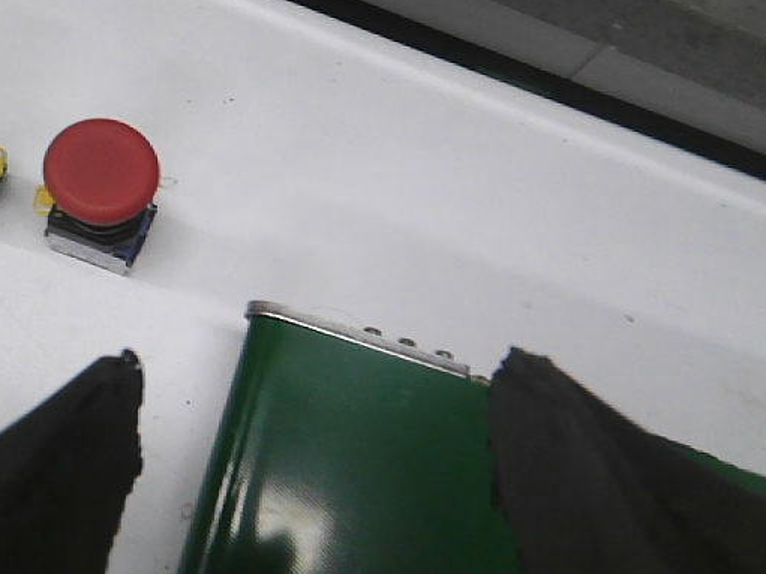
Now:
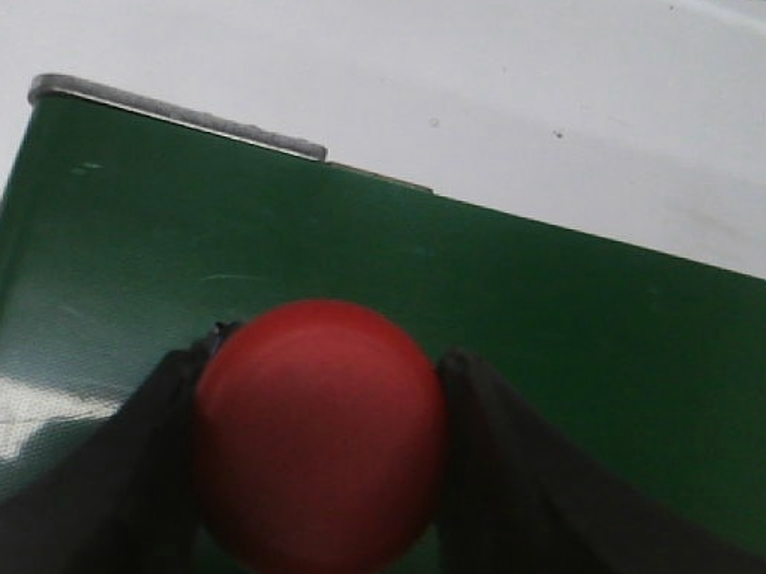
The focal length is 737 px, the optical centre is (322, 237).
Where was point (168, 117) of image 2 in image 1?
[352, 339]
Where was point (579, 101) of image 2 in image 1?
[647, 290]
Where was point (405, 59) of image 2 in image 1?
[504, 248]
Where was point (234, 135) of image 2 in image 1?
[400, 354]
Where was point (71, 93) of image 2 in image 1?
[277, 317]
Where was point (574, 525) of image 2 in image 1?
on the gripper
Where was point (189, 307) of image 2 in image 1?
[367, 497]
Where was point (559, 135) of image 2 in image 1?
[631, 320]
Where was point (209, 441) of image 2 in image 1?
on the gripper
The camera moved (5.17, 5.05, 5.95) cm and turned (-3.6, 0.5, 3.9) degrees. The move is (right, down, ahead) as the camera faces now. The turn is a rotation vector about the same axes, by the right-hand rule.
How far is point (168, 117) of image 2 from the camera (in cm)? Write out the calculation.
Match in image 1: (352, 339)
Lens distortion: small
With the camera's turn undone = (352, 339) rotated by (3.6, -0.5, -3.9) degrees = (351, 290)
Parallax in x = 351 - 168 = 183 px
Pixels from centre = 351 - 322 = 29 px
Depth = (focal length × move right - pixels from centre × move ahead) / parallax = (737 × 5.17 - 29 × 5.95) / 183 = (3810.29 - 172.55) / 183 = 3637.74 / 183 = 19.9 cm
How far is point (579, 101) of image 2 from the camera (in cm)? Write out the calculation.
Match in image 1: (647, 290)
Lens distortion: small
With the camera's turn undone = (647, 290) rotated by (3.6, -0.5, -3.9) degrees = (640, 222)
Parallax in y = 222 - 101 = 121 px
Pixels from centre = 222 - 237 = -15 px
Depth = (focal length × move down - pixels from centre × move ahead) / parallax = (737 × 5.05 - (-15) × 5.95) / 121 = (3721.85 - (-89.25)) / 121 = 3811.1 / 121 = 31.5 cm
